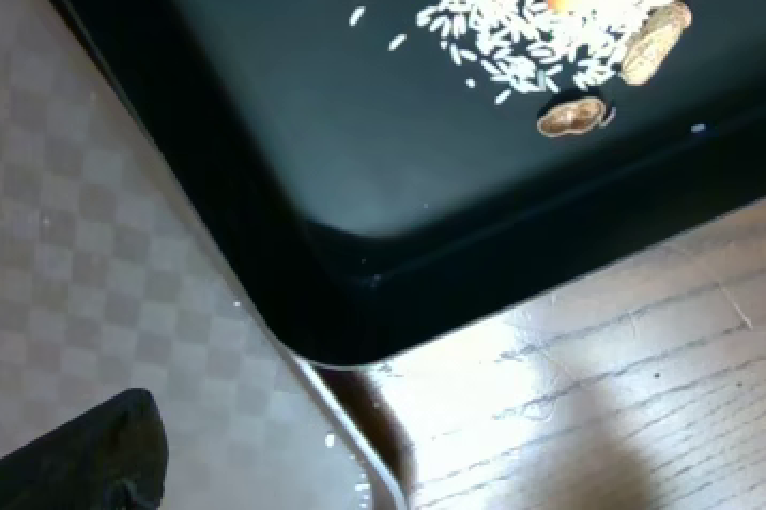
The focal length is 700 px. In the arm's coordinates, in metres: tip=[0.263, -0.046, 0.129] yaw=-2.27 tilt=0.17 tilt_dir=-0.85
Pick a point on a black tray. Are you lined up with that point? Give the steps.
Black tray: at (401, 215)
Going straight down, the gripper lands at: (463, 189)
Gap right in the image ≈ -0.021 m
Gap up in the image ≈ -0.009 m
Image right, in the arm's axes = (cos(yaw), sin(yaw)) = (cos(-2.27), sin(-2.27)) = (-0.644, -0.765)
Image up, in the arm's axes = (-sin(yaw), cos(yaw)) = (0.765, -0.644)
Move = gap right × image right + gap up × image up = -0.021 × (-0.644, -0.765) + (-0.009) × (0.765, -0.644) = (0.007, 0.022) m
New position = tip + move = (0.263, -0.046) + (0.007, 0.022) = (0.270, -0.024) m
Distance to move = √(0.007² + 0.022²) = 0.023 m
Lined up (within 0.02 m)? 0.023 ≥ 0.02, so no
